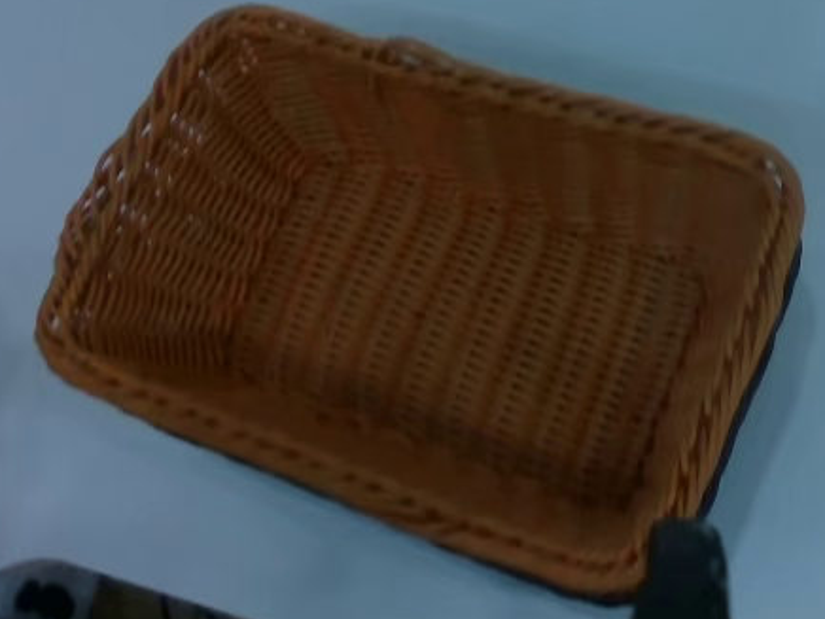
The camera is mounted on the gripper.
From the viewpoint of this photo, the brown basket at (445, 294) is 59.5 cm away.
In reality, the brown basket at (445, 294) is 20.1 cm wide.
